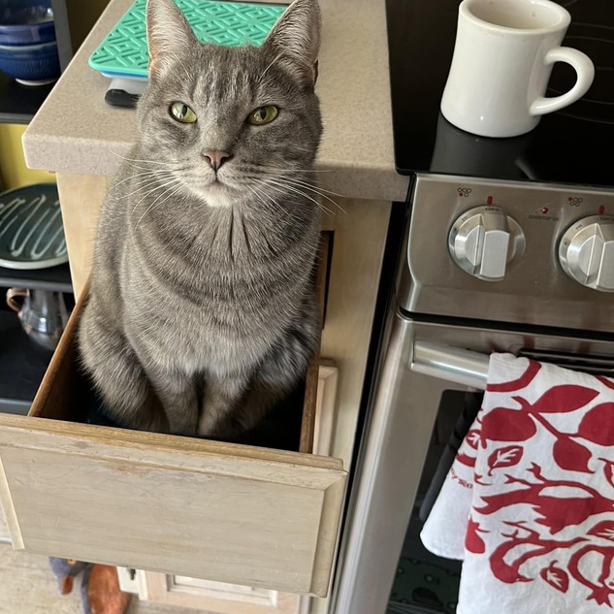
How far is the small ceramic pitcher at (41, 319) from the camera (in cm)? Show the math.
Opposite edges: (45, 289), (45, 350)
Actual size ≈ 14.0 cm
Size in the image = 350 − 289 = 61 px
Focal length ≈ 720 px
Depth = focal length × actual size / size in the image = 720 × 14.0 / 61 = 165.2 cm
